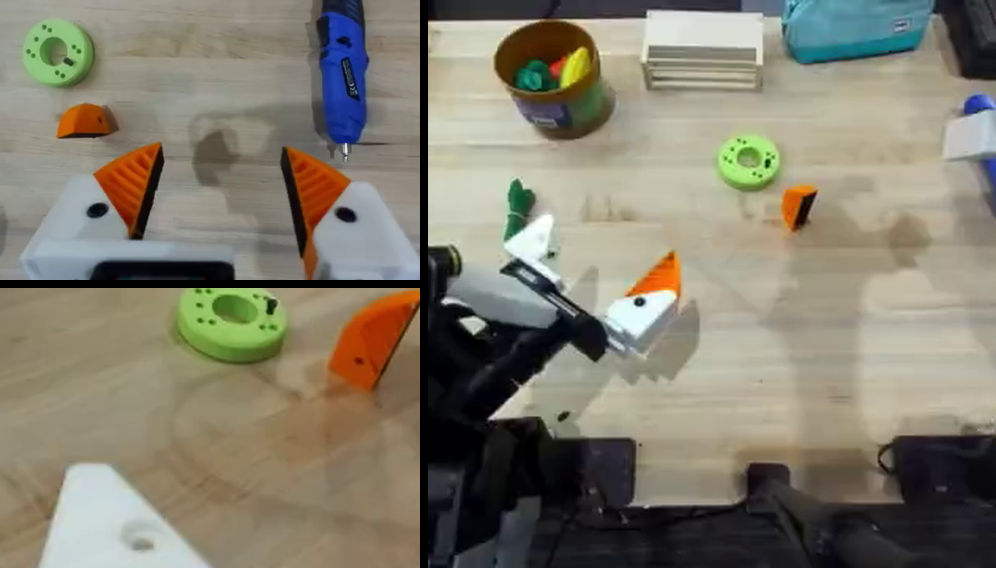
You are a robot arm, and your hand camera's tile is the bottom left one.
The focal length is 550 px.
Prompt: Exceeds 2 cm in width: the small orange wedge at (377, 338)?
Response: Yes.

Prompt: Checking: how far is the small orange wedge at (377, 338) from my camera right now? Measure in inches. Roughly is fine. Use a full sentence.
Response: The distance between the lens and the small orange wedge at (377, 338) is 16 in.

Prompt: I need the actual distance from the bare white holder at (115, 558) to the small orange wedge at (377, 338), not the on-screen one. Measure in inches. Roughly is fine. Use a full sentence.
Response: The actual distance between the bare white holder at (115, 558) and the small orange wedge at (377, 338) is close to 13 in.

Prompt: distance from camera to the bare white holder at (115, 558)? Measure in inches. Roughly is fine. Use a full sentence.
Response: The camera is separated from the bare white holder at (115, 558) by 4 in.

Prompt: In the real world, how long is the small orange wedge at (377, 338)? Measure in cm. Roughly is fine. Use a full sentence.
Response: Based on the photo, the length of the small orange wedge at (377, 338) is estimated at 8 cm.

